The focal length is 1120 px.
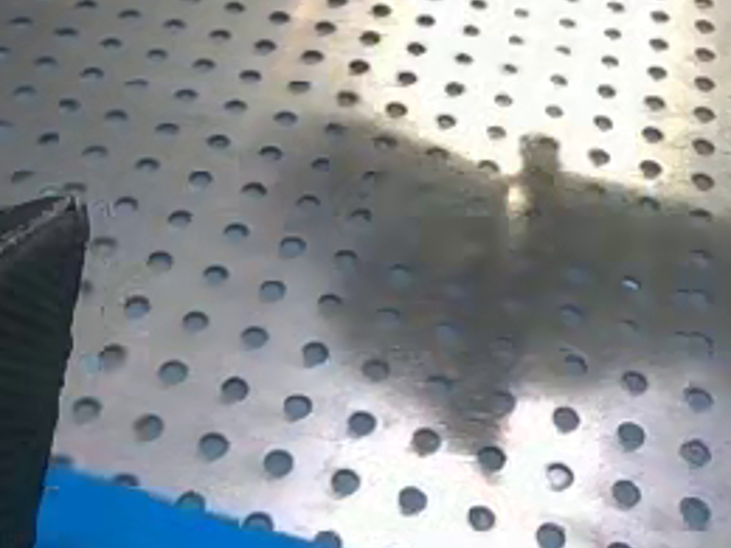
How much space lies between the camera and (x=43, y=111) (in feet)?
0.994

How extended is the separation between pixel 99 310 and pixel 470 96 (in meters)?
0.129

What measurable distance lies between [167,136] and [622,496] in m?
0.151

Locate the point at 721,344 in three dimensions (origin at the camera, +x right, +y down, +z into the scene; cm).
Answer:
(8.7, 1.6, 27.6)

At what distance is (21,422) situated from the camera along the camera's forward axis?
0.294ft

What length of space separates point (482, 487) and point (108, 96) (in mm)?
152

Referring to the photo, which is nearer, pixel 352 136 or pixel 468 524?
pixel 468 524

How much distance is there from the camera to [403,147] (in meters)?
0.309

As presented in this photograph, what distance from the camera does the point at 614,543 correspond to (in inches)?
9.43

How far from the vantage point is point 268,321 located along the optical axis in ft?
0.872

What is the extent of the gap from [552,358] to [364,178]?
0.236ft

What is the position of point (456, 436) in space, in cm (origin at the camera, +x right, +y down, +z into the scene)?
(2.0, 3.5, 25.2)

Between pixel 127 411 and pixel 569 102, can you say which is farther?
pixel 569 102

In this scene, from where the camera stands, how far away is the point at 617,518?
0.243 meters

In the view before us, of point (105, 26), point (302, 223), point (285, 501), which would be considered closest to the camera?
point (285, 501)

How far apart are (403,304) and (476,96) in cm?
8.4

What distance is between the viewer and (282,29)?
13.25 inches

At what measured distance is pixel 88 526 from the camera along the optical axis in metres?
0.168

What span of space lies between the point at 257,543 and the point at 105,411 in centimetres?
8.8

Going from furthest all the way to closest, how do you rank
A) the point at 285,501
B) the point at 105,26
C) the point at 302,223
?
the point at 105,26 → the point at 302,223 → the point at 285,501

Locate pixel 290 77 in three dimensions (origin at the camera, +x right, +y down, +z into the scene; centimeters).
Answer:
(-2.2, -5.9, 32.3)

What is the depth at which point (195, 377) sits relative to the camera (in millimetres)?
254
